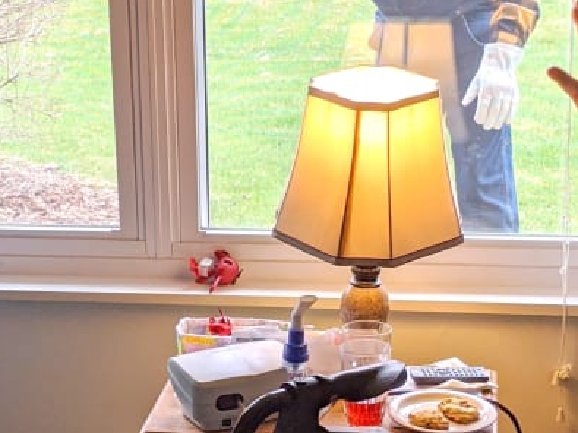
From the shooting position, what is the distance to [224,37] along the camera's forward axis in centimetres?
238

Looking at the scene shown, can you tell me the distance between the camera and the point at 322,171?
192 cm

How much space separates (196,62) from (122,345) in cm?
60

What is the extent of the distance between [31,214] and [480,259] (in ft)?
3.12

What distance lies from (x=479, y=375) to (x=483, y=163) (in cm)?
49

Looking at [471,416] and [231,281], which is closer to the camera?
[471,416]

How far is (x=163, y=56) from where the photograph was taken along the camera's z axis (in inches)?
92.7

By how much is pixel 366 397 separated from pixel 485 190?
1.22 m

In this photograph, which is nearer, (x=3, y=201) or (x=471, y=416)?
(x=471, y=416)

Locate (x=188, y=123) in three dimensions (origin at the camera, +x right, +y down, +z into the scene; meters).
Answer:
(-0.21, -0.19, 2.40)

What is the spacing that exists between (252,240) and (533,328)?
23.0 inches

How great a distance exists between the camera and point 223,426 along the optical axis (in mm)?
1844

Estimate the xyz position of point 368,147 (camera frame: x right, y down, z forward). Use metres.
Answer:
(0.12, -0.11, 1.89)

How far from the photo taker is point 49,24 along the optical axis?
94.3 inches

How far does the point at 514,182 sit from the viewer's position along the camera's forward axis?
239 centimetres

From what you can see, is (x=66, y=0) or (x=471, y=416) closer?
(x=471, y=416)

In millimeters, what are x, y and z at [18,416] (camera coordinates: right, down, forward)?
(-573, 422, 2480)

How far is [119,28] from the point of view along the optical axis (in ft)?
7.75

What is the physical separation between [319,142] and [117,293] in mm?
658

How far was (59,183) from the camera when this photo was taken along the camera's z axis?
98.0 inches

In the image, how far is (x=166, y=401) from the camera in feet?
6.48
